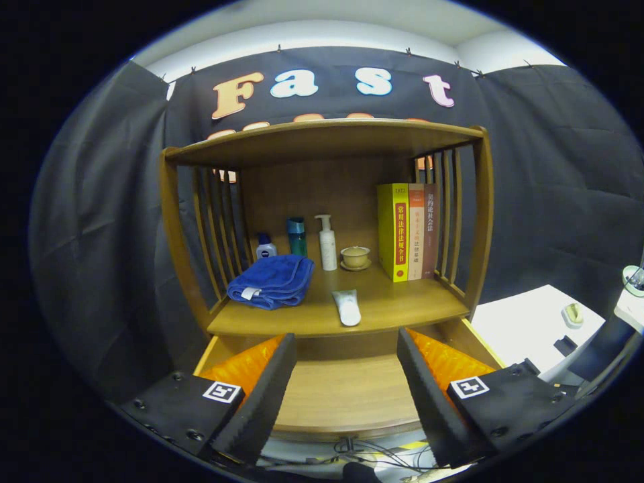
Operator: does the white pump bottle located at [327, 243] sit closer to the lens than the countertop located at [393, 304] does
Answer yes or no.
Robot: No
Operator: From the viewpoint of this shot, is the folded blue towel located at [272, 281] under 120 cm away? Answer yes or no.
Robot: Yes
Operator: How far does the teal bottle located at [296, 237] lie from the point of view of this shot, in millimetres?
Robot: ~644 mm
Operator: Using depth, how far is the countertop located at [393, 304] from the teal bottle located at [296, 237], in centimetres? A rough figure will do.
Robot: ~35 cm
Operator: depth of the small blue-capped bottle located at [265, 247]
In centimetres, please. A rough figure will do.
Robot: ~66 cm
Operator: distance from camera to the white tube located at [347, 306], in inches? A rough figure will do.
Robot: ~17 in
